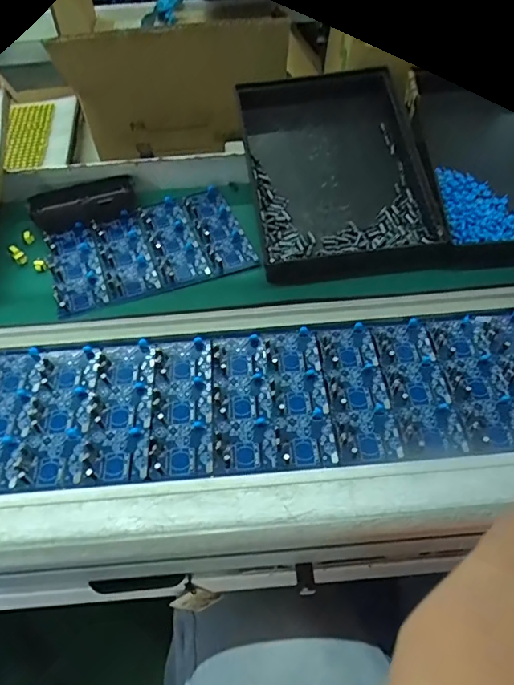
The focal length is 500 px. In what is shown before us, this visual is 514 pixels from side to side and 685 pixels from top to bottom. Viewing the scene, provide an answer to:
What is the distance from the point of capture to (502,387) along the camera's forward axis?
0.41m

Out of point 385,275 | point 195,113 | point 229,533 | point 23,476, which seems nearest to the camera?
point 229,533

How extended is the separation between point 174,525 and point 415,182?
15.82 inches

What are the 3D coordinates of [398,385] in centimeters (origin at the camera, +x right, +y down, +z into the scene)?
(11.7, 3.5, 41.3)

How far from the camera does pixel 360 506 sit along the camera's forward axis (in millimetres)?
344

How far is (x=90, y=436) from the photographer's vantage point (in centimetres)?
39.6

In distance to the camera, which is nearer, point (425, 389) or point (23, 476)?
point (23, 476)

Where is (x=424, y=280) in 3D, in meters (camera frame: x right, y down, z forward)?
(0.155, -0.058, 0.465)

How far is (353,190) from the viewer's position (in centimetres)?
52.6

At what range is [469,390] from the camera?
1.349 feet

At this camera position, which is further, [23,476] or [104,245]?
[104,245]

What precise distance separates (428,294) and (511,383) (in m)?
0.10

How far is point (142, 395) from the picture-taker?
41.9cm

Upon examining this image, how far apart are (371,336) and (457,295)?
0.09 meters

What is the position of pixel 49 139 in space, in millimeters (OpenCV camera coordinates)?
(-331, -323, 801)

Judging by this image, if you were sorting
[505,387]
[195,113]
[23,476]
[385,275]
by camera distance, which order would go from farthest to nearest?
[195,113], [385,275], [505,387], [23,476]

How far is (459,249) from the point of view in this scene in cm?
47.6

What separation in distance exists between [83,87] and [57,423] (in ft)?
1.52

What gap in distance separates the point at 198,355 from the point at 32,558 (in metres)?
0.20

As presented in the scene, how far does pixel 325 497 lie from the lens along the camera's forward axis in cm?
34.8

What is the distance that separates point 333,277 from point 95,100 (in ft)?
1.42

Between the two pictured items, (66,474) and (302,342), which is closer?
(66,474)

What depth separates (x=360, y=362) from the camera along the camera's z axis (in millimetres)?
435
